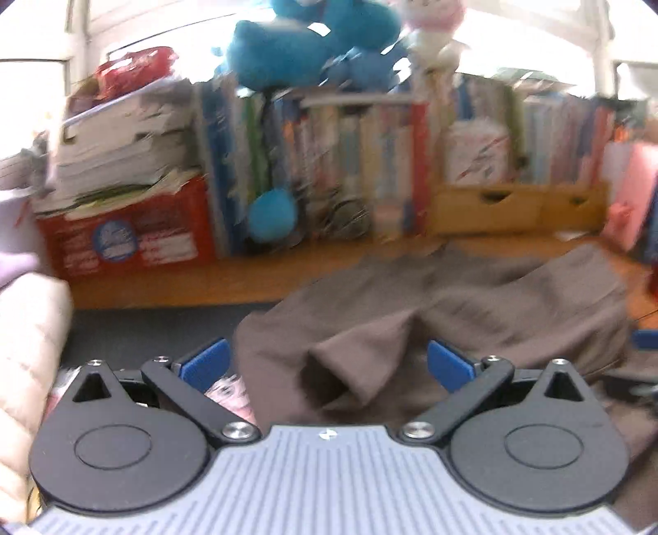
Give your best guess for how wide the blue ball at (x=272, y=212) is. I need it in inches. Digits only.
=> 3
